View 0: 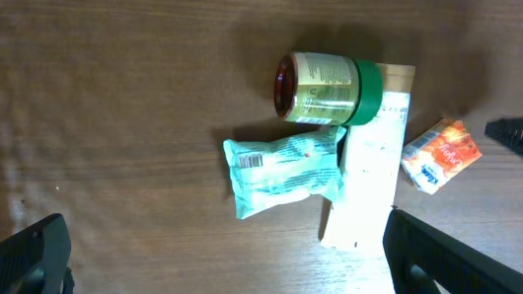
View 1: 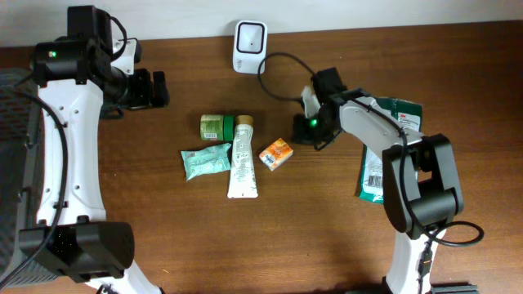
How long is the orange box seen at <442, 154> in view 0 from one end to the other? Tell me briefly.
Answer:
It measures roughly 7.9 cm.
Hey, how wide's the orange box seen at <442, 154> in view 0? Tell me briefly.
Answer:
5.4 cm, roughly.
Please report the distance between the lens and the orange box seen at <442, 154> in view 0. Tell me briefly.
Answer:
It's about 34.5 cm away.
